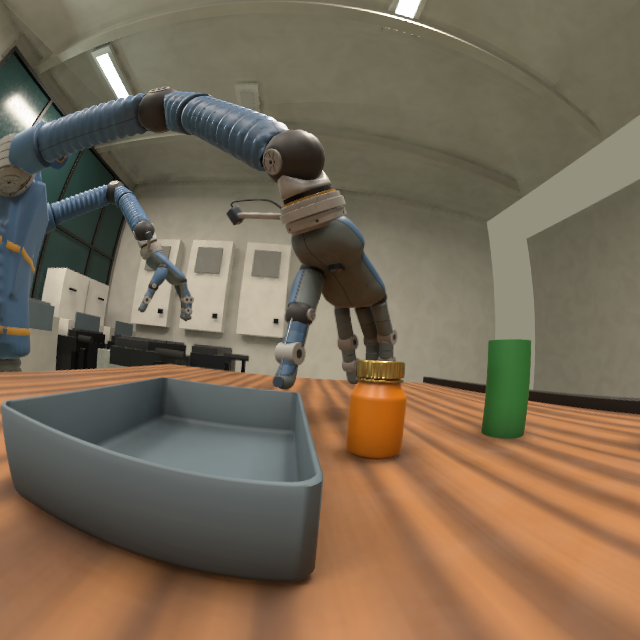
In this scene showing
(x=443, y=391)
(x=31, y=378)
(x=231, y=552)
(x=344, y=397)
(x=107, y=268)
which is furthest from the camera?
(x=107, y=268)

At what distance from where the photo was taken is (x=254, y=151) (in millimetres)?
311

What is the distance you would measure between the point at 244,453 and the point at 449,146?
184.31 inches

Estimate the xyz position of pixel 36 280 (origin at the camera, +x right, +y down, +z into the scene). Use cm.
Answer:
(-384.4, -53.6, 231.9)

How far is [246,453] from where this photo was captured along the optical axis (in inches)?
8.23

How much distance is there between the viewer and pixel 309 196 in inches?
12.27

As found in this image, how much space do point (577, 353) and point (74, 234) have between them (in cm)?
954.9

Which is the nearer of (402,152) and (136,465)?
(136,465)

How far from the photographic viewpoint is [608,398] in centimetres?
29.4

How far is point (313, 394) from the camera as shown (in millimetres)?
622

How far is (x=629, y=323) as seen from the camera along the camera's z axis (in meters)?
2.744

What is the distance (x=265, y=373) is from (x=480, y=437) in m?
4.395

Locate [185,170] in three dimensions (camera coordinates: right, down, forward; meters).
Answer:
(-2.582, -2.870, 4.355)

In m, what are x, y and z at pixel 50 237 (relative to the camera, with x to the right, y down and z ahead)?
(-3.837, -1.175, 2.484)

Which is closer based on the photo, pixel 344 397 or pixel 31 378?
pixel 31 378

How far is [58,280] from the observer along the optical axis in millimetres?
2480

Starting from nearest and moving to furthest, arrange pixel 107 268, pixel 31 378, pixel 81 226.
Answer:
pixel 31 378, pixel 81 226, pixel 107 268

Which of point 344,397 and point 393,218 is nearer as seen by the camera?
point 344,397

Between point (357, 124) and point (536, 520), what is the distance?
4309 mm

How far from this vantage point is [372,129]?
331.8 centimetres

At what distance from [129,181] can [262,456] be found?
645.4 cm

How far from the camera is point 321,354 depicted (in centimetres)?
460.6

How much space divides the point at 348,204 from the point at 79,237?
15.973ft
